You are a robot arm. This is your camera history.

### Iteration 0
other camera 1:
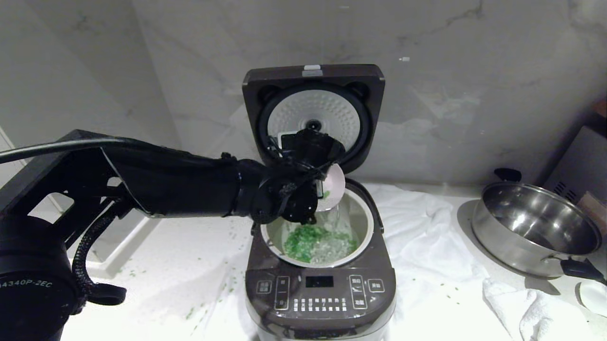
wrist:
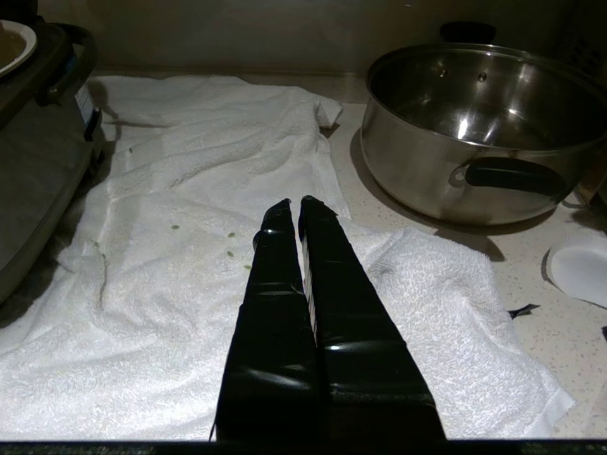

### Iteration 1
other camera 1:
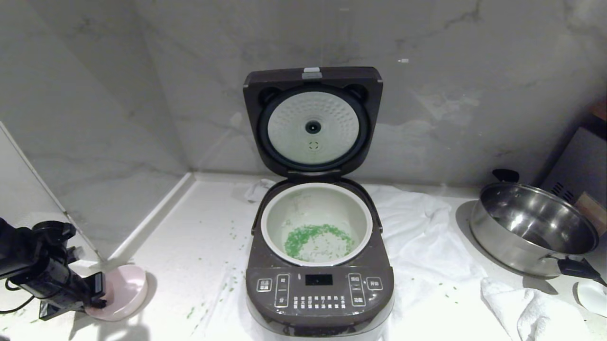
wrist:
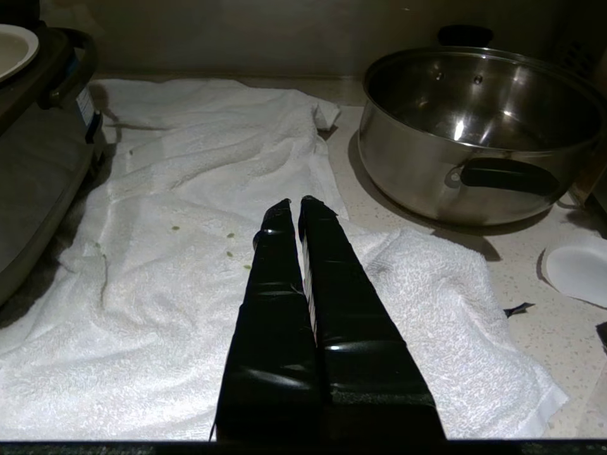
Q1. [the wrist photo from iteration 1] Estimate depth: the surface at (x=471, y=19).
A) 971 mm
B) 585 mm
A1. B

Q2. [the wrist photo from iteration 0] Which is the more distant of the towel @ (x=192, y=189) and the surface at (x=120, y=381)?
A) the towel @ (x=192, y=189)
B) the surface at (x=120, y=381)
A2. A

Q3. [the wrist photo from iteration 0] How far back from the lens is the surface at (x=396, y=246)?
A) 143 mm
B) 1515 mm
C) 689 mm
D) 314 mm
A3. D

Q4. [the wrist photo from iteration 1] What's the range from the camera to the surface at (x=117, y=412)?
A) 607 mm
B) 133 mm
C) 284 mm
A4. C

